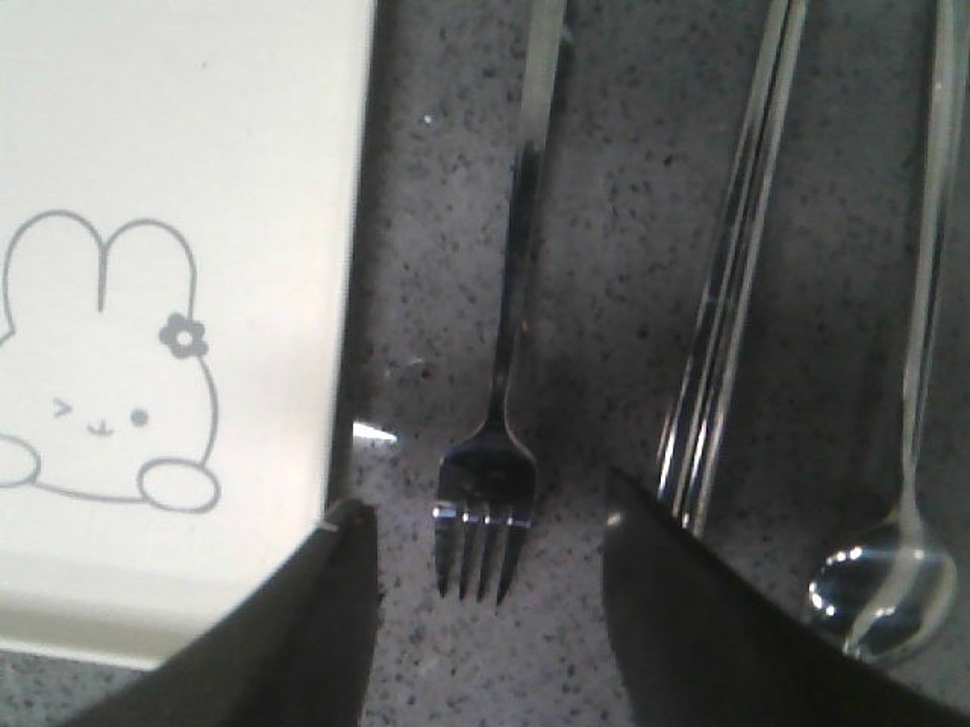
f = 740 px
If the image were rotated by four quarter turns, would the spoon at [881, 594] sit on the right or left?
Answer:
right
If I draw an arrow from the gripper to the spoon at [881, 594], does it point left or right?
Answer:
right
